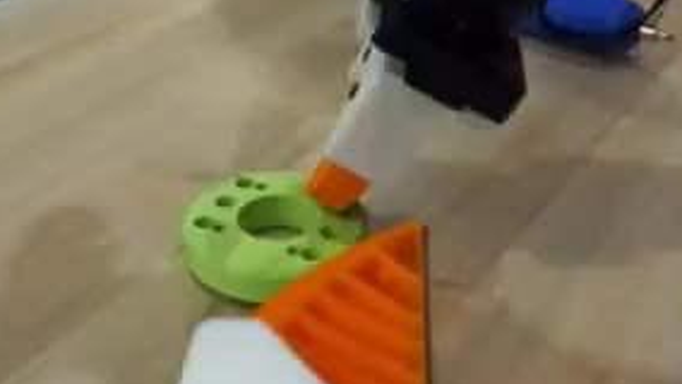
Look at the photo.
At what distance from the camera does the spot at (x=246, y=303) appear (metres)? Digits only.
0.414
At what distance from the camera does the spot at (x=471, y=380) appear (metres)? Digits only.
0.376
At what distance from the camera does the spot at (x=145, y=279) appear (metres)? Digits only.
0.433
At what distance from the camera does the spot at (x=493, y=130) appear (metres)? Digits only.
0.542
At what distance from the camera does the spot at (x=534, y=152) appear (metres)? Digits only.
0.522
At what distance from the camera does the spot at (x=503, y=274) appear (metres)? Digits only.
0.431
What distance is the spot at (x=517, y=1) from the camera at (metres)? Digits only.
0.318
